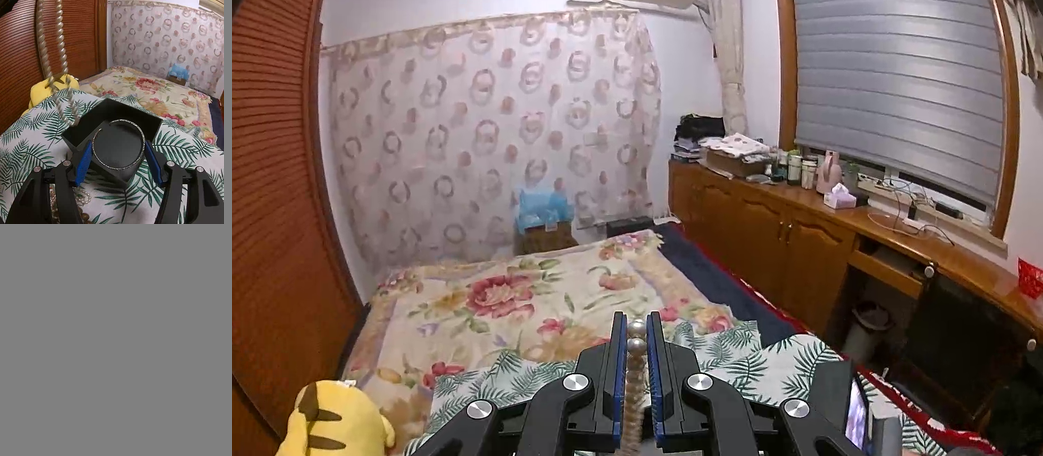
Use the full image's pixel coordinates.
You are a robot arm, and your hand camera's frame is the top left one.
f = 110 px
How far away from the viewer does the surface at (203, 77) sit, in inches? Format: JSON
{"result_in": 50}
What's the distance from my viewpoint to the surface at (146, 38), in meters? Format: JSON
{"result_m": 1.50}
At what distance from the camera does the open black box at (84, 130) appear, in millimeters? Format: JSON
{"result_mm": 204}
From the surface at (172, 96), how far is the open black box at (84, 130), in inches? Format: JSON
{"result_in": 36}
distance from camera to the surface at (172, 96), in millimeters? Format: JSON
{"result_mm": 868}
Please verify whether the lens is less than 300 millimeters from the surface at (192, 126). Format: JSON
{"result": false}
